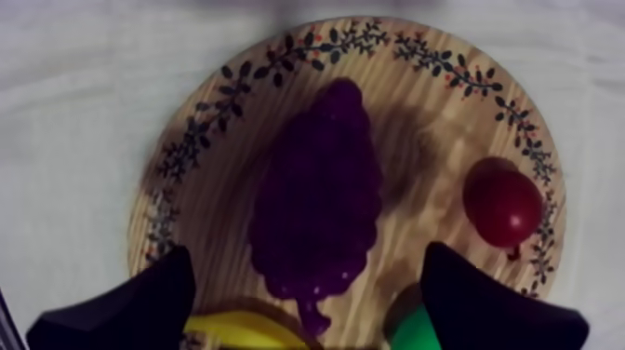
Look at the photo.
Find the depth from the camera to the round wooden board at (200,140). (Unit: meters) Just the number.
0.185
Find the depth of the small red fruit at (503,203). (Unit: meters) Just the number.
0.187
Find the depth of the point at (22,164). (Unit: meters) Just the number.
0.178
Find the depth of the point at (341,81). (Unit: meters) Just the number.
0.186
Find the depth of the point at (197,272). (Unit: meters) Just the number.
0.201
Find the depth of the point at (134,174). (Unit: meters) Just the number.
0.191
